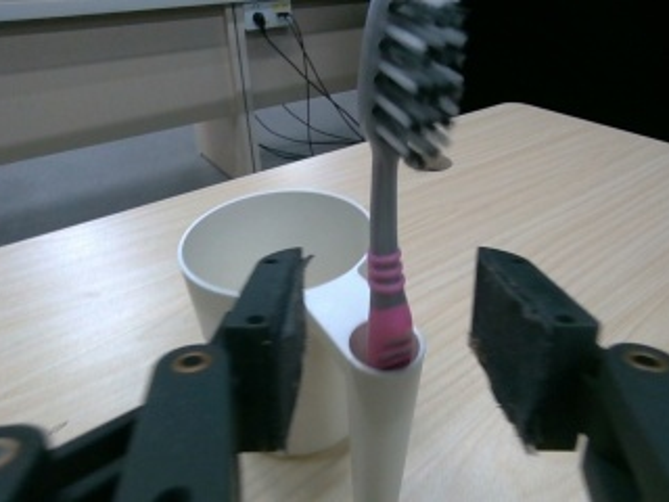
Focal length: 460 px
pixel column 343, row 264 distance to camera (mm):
208
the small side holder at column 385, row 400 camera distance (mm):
122
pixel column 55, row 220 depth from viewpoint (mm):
1831
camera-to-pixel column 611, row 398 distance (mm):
61
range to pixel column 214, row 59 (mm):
1585
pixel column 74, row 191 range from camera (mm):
2045
